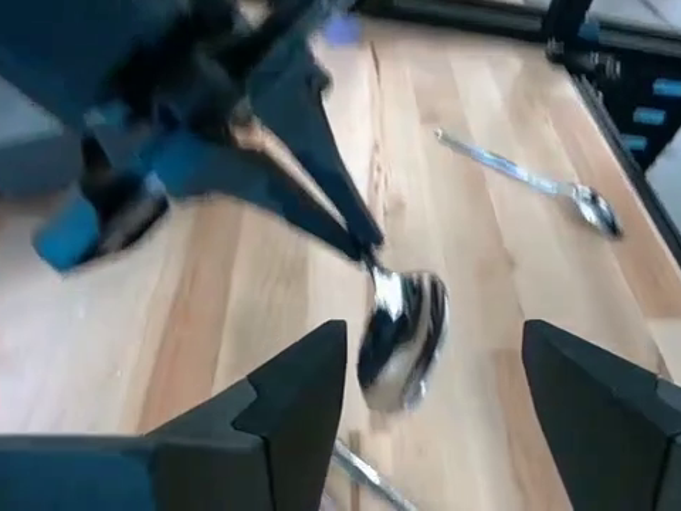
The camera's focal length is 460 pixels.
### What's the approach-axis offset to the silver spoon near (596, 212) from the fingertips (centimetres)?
24.8 centimetres

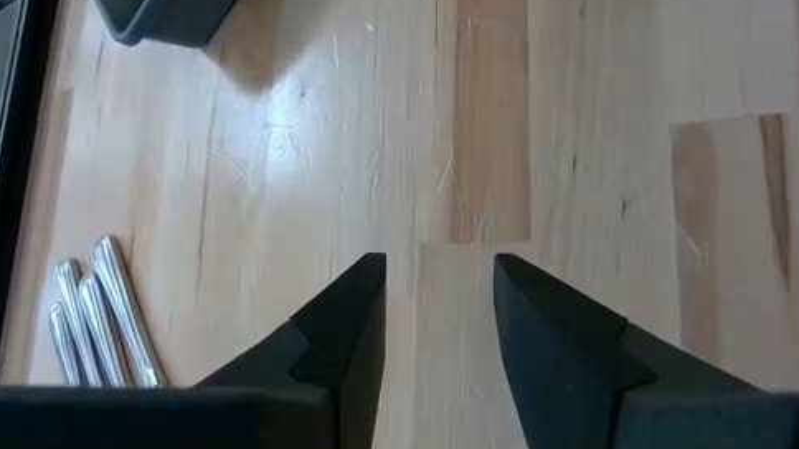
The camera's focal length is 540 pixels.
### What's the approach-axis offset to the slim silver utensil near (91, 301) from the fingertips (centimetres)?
18.0 centimetres

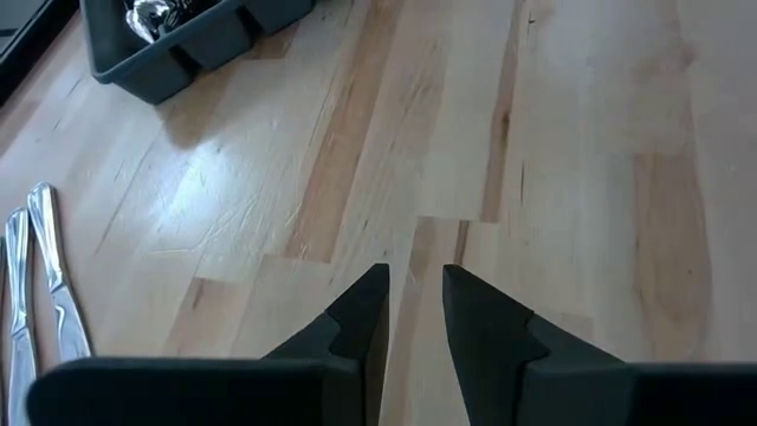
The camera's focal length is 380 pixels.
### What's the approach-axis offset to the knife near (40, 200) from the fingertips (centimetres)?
18.7 centimetres

